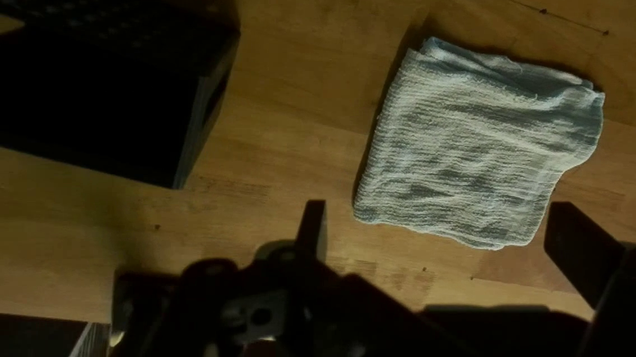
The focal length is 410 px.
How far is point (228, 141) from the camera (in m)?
0.386
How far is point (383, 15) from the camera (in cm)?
35.1
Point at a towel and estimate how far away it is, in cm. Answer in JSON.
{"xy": [489, 124], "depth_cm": 39.3}
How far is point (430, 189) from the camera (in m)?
0.427
